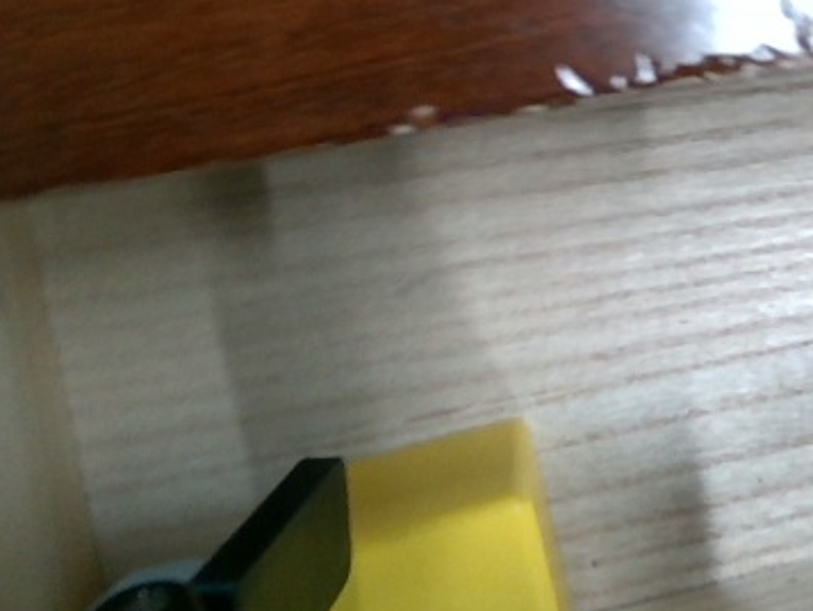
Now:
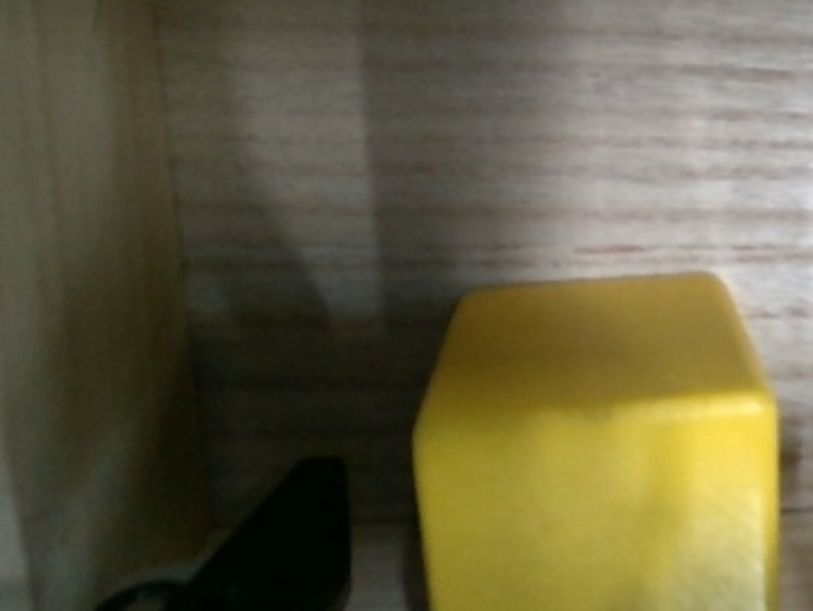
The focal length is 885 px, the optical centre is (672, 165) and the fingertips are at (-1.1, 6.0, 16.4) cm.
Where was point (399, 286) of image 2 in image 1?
[268, 476]
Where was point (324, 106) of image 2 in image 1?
[188, 344]
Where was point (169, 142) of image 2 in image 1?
[66, 397]
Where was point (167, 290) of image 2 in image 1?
[73, 520]
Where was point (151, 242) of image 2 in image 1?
[55, 480]
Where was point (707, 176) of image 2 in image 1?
[497, 343]
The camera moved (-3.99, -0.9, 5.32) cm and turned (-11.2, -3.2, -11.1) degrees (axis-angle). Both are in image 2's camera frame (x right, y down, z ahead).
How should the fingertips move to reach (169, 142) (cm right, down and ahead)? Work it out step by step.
Same point in image 1: (66, 397)
Lens distortion: small, but the point shifts too little to triangulate reliably
Depth by eye ~ 15.1 cm
Right of the camera = (x - centre x) * depth / focal length = (169 - 672) * 15.1 / 885 = -8.6 cm
Down from the camera = (y - centre y) * depth / focal length = (142 - 165) * 15.1 / 885 = -0.4 cm
From the fingertips = (right, down, depth) - fingertips = (-8.6, -0.4, 15.1) - (-1.1, 6.0, 16.4) = (-7.5, -6.4, -1.3) cm
Between the fingers? no
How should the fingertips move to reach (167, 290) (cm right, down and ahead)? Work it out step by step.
Same point in image 1: (73, 520)
Lens distortion: small
Without the rotation = (73, 520) rotated by (11.2, 3.2, 11.1) degrees = (130, 218)
Disparity in y = 218 - 290 = -72 px
Pixels from centre = 218 - 165 = 53 px
Depth = (focal length * move down - pixels from centre * move ahead) / disparity = (885 * (-0.9) - 53 * 5.32) / (-72) = (-796.5 - 281.96) / (-72) = -1078.46 / (-72) = 15.0 cm
Right of the camera = (x - centre x) * depth / focal length = (167 - 672) * 15.0 / 885 = -8.6 cm
Down from the camera = (y - centre y) * depth / focal length = (290 - 165) * 15.0 / 885 = 2.1 cm
From the fingertips = (right, down, depth) - fingertips = (-8.6, 2.1, 15.0) - (-1.1, 6.0, 16.4) = (-7.5, -3.9, -1.4) cm
Between the fingers? no
